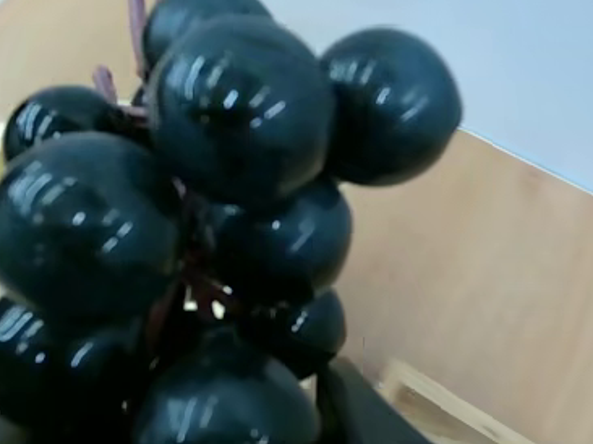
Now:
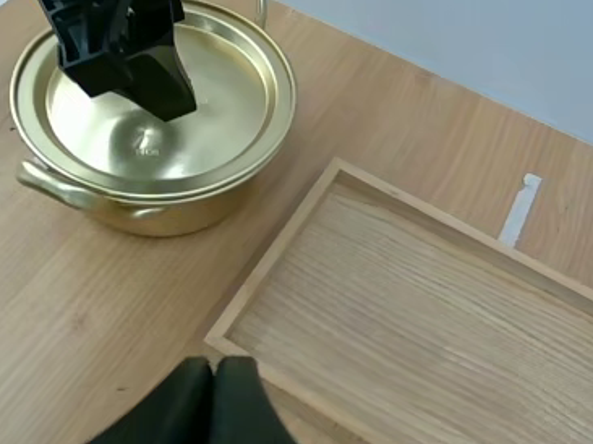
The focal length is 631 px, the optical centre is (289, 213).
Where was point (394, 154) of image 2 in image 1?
[488, 326]
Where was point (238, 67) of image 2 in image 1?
hidden
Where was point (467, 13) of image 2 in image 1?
out of view
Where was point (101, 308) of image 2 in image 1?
out of view
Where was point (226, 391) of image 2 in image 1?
on the gripper
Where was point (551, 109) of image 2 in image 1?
out of view
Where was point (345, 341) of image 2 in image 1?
out of view
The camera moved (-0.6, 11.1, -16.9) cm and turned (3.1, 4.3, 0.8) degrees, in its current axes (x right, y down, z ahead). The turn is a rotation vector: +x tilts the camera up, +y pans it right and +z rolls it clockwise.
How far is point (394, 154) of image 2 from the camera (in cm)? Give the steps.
Same point in image 1: (488, 326)
Lens distortion: small
With the camera's turn undone = (488, 326) rotated by (-3.1, -4.3, -0.8) degrees = (441, 356)
Parallax in y = 356 - 154 = 202 px
Pixels from centre = 356 - 213 = 143 px
Depth = (focal length × move down - pixels from centre × move ahead) / parallax = (631 × 11.1 - 143 × (-16.9)) / 202 = (7004.1 - (-2416.7)) / 202 = 9420.8 / 202 = 46.6 cm
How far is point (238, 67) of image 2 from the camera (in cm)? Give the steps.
Same point in image 1: hidden, so can't triangulate
Estimated depth ≈ 40.3 cm
